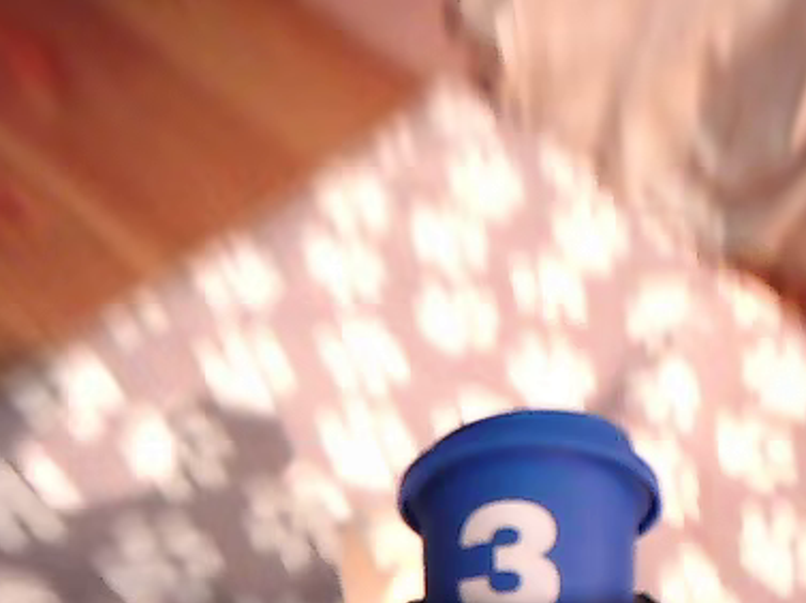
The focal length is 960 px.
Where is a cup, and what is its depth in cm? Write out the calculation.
Location: (529, 503)
Edges: (426, 601), (631, 601)
Size in pixels = 631 − 426 = 205 px
Real size ≈ 2.4 cm
Distance = focal length × real size ÷ size in pixels = 960 × 2.4 ÷ 205 = 11.2 cm
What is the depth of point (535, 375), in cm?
36.3
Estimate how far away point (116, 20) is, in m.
0.444
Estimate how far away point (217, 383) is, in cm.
33.3
